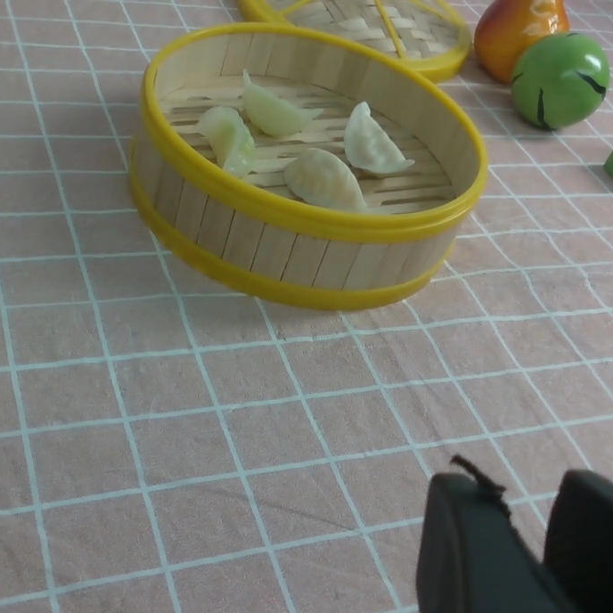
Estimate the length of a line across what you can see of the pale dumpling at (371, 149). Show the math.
Actual size: about 4.6 cm
Edge pixels: (348, 121), (391, 174)
Size in the image = sqrt((391 - 348)^2 + (174 - 121)^2) = 68 px
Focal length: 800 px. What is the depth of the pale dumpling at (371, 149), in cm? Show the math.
Depth = focal length * actual size / size in the image = 800 * 4.6 / 68 = 54.1 cm
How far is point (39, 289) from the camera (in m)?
0.445
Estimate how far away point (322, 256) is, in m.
0.453
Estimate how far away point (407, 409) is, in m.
0.444
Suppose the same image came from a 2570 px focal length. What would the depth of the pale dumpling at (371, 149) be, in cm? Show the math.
Depth = focal length * actual size / size in the image = 2570 * 4.6 / 68 = 173.9 cm
